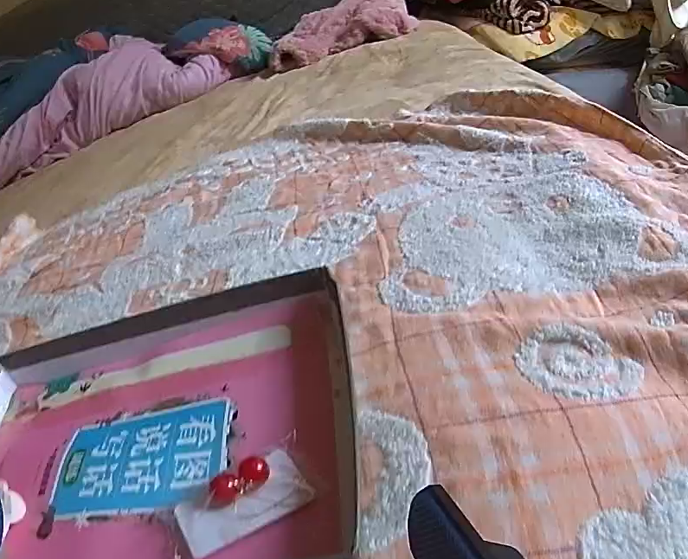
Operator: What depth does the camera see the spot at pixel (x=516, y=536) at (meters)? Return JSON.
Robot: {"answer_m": 0.212}
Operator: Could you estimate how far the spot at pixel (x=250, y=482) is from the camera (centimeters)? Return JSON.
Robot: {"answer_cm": 25.4}
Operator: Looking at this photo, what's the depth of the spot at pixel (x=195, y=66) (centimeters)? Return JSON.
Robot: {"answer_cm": 142.5}
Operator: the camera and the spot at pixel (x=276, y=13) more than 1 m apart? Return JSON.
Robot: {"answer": true}
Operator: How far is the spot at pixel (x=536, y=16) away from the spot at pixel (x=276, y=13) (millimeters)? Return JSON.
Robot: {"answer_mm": 953}
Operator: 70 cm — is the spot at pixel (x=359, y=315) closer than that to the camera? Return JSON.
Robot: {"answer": true}
